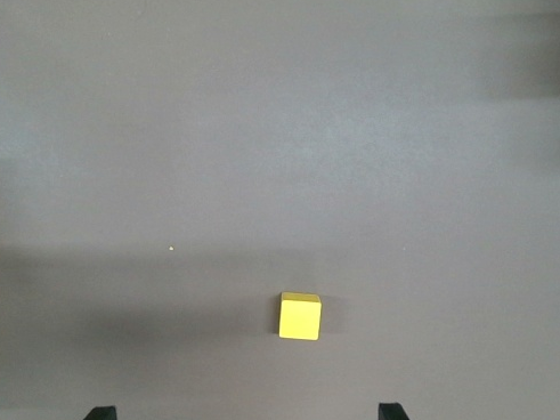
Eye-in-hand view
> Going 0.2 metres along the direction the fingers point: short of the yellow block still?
Yes.
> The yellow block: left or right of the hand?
Right.
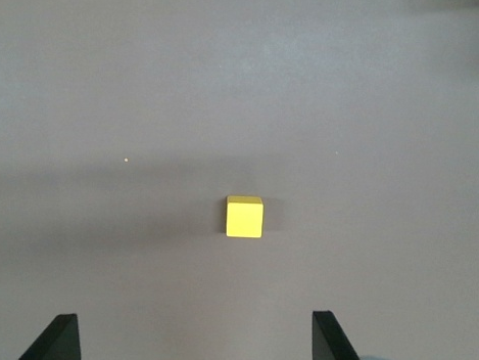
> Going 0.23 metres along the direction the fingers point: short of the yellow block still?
Yes.
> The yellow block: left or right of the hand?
Right.
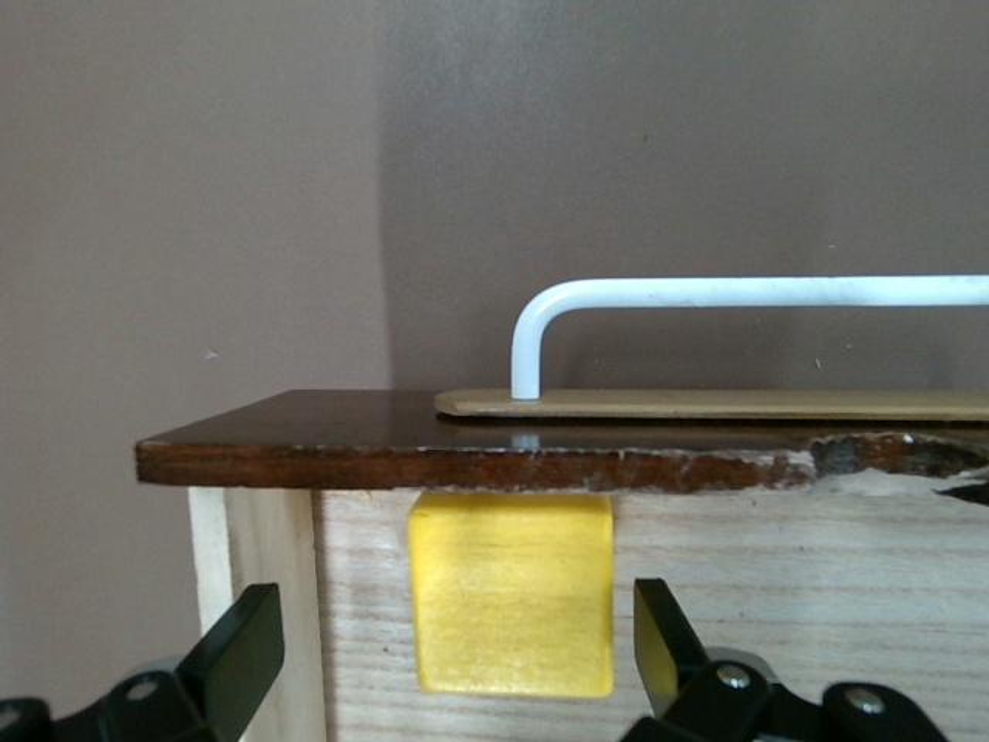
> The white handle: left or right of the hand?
Right.
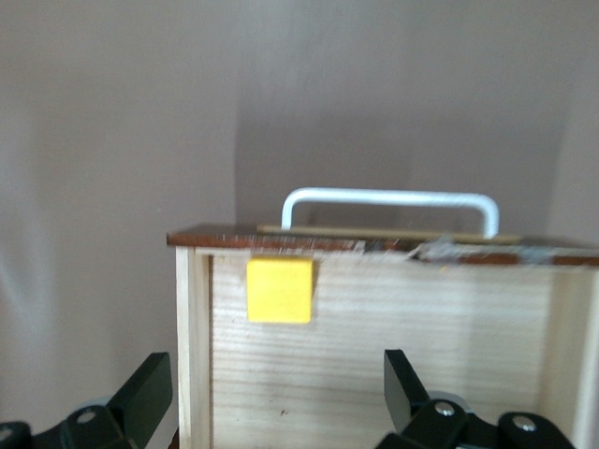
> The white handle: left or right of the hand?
Right.
